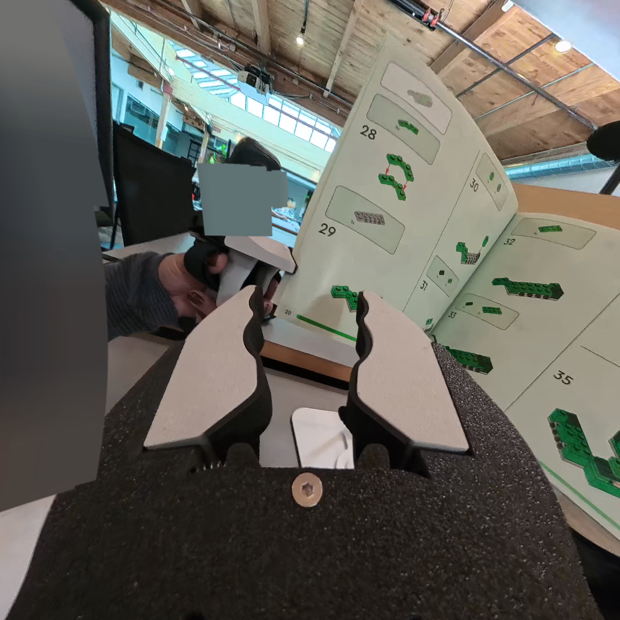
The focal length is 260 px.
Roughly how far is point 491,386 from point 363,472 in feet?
0.69

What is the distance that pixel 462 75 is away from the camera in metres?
3.54

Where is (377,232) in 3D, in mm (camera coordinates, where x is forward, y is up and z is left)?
(169, 51, -44)

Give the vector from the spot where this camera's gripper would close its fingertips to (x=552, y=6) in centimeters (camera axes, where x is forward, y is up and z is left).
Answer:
(121.1, 157.1, -126.3)

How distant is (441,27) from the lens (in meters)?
2.45

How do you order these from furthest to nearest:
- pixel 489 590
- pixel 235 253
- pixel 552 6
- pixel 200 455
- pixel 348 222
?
pixel 552 6
pixel 235 253
pixel 348 222
pixel 200 455
pixel 489 590

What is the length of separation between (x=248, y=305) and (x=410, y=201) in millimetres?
136

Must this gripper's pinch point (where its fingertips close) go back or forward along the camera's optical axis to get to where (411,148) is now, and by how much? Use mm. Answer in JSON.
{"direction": "forward", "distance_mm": 25}

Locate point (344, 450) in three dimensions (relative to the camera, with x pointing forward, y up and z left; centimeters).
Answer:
(35.2, -19.0, -4.6)

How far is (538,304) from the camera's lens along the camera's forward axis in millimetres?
212

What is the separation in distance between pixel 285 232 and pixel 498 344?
157.92 inches

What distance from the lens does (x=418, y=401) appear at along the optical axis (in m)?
0.07

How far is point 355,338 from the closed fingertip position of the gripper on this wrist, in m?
0.05

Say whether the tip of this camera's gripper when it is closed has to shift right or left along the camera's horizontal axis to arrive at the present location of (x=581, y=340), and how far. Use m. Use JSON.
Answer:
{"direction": "right", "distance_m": 0.199}

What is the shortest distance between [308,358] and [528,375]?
1.043 feet

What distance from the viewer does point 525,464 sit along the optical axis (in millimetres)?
58

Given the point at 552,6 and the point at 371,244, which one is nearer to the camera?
the point at 371,244

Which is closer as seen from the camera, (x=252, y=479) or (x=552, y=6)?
(x=252, y=479)

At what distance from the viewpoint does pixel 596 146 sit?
4.533 ft

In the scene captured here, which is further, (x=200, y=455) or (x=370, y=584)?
(x=200, y=455)

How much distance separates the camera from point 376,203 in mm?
164

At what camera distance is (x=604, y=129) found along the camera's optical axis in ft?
4.22

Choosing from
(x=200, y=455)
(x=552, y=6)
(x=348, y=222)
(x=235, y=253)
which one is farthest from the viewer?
(x=552, y=6)

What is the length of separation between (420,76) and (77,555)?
0.25 m

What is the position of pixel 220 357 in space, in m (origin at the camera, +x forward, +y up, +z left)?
(0.083, -0.015, 0.029)

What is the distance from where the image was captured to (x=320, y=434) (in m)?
0.36

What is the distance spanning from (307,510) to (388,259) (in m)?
0.16
